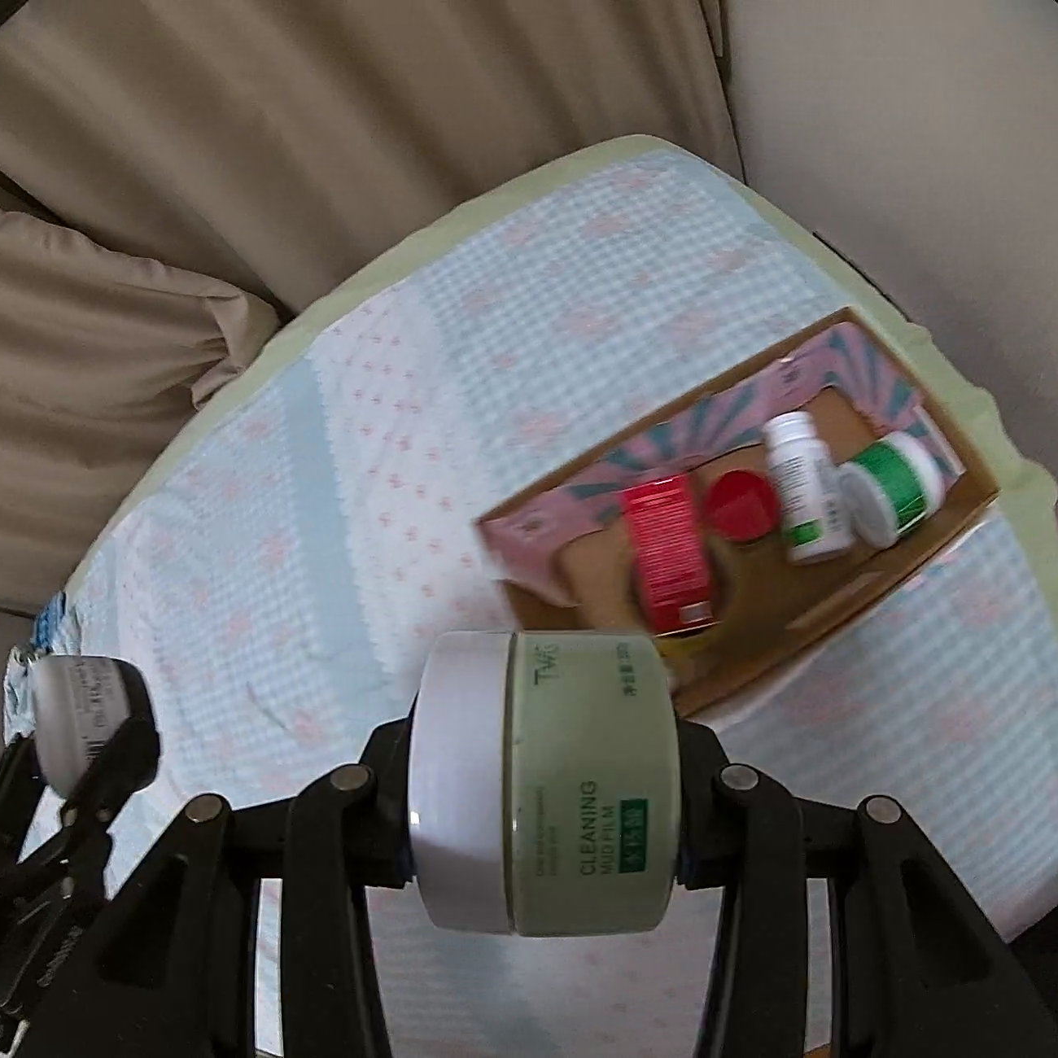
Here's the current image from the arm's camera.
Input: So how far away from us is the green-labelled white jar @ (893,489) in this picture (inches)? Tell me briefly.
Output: From the viewpoint of this photo, the green-labelled white jar @ (893,489) is 10.6 inches away.
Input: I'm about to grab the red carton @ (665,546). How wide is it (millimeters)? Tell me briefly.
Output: The span of the red carton @ (665,546) from edge to edge is 46 millimeters.
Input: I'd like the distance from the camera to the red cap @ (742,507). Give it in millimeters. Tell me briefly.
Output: Along the camera's viewing axis, the red cap @ (742,507) is 337 millimeters out.
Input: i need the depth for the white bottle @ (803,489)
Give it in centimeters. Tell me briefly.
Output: Looking through the camera, the white bottle @ (803,489) is about 31.3 centimeters away.
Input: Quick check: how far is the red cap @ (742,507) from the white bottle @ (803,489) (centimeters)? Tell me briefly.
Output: Between the red cap @ (742,507) and the white bottle @ (803,489), the distance is 4.8 centimeters.
